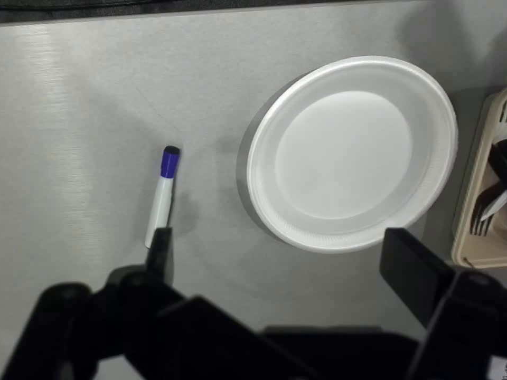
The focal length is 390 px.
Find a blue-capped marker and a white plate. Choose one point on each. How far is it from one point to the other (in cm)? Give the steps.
Blue-capped marker: at (167, 174), depth ~ 42.8 cm
White plate: at (353, 149), depth ~ 43.4 cm
Offset across the image ~ 20.9 cm
Depth offset = 43.4 - 42.8 = 0.6 cm
Total distance = sqrt(offset across the image**2 + depth offset**2) = sqrt(20.9**2 + 0.6**2) = 20.9 cm
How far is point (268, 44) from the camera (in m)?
0.38
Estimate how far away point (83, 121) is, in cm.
40.7
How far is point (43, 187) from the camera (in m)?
0.44
